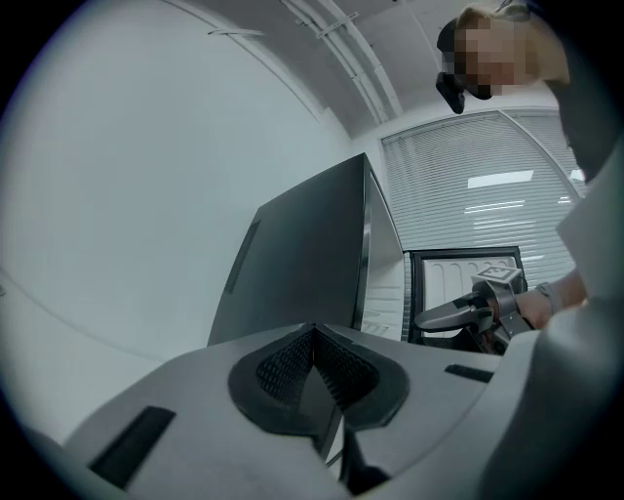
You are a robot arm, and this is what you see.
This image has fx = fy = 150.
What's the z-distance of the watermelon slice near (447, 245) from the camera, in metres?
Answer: not in frame
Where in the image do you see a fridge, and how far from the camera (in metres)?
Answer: (308, 259), 0.193 m
